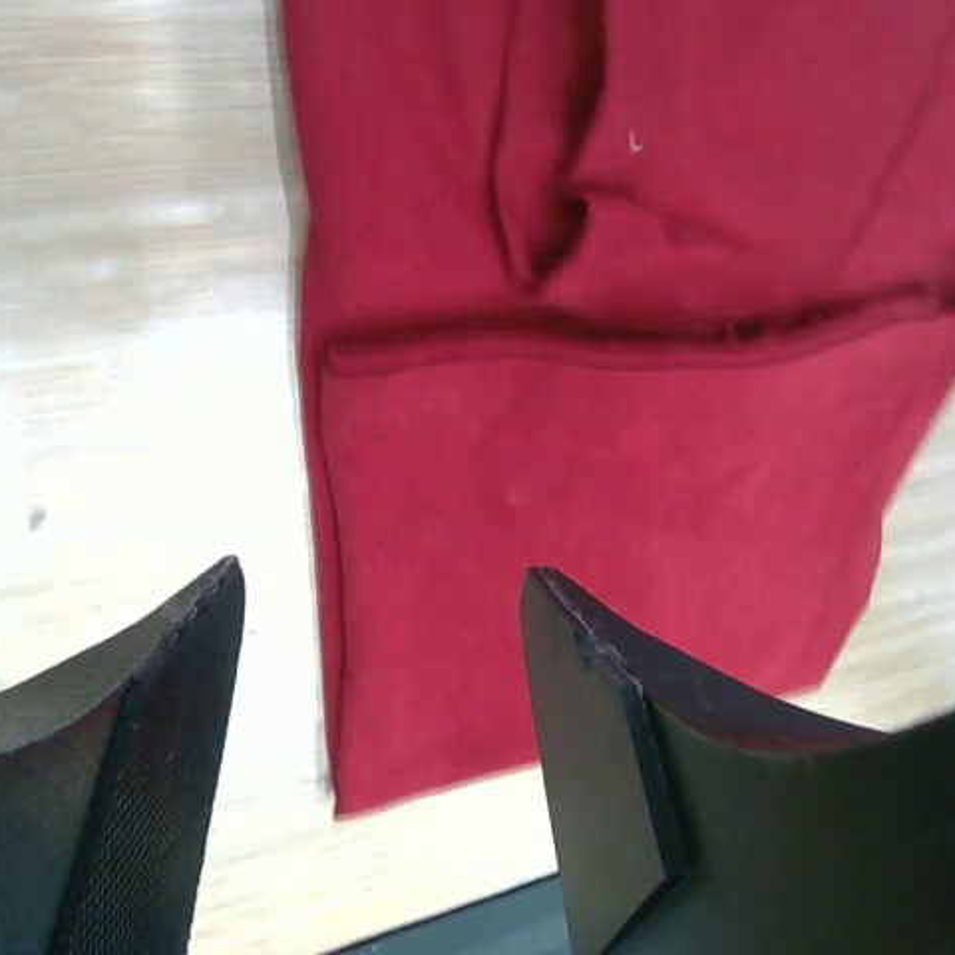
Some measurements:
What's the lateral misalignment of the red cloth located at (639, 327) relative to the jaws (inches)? Around 3 in to the right.
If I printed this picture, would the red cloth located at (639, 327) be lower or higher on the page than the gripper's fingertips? In the picture, the red cloth located at (639, 327) appears higher than the gripper's fingertips.
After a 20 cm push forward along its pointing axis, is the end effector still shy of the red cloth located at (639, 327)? Nope
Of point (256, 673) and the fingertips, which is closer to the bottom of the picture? Point (256, 673) is closer to the bottom edge than the fingertips.
